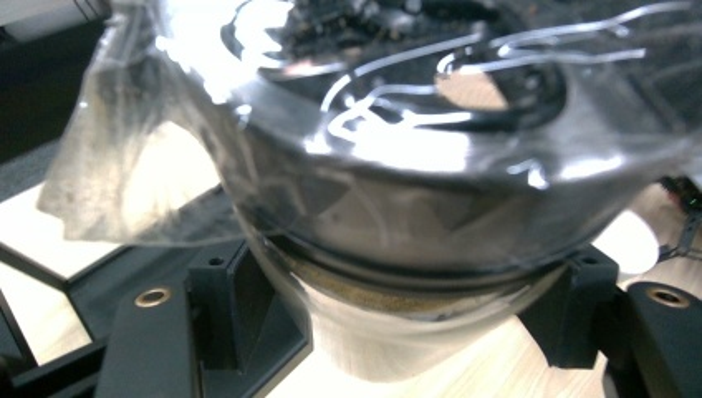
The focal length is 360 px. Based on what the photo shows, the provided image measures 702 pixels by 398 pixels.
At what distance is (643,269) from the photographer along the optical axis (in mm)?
422

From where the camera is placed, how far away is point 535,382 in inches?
13.96

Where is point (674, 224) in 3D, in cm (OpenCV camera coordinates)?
(42.5, 3.3, 46.9)

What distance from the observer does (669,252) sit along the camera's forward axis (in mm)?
442

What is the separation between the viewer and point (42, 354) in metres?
0.354

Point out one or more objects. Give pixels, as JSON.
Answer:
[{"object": "jar", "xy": [396, 249]}]

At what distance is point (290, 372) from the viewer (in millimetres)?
350

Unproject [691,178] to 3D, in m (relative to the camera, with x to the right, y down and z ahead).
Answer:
(0.459, -0.028, 0.482)

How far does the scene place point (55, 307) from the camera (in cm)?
38.1

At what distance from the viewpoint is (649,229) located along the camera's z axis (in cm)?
46.3

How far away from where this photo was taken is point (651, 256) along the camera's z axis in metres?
0.434
